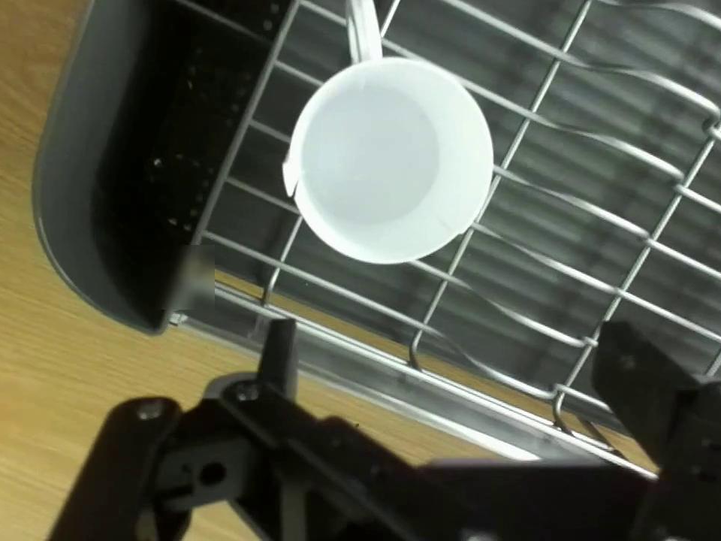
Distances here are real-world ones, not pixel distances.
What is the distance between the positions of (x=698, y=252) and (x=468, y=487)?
0.29 meters

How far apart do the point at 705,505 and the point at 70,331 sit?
0.34 meters

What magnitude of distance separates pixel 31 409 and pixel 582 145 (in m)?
0.37

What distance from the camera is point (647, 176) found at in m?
0.30

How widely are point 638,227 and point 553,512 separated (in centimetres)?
26.2

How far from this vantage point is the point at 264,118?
274mm

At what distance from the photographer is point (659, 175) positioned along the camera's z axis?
0.30 metres

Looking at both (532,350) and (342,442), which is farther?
(532,350)

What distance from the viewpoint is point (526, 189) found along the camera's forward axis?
0.991 ft

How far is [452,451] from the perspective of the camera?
14.89 inches

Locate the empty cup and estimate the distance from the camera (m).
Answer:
(392, 161), 0.264 m

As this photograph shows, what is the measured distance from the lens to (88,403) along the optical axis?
0.35 metres

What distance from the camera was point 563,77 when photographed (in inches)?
11.33

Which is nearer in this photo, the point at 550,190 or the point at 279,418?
the point at 279,418

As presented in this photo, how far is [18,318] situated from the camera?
1.091 feet

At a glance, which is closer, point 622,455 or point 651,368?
point 651,368

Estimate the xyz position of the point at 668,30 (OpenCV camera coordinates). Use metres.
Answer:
(0.156, -0.122, 0.284)

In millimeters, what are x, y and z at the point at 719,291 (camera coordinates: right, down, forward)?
(208, 12, 325)
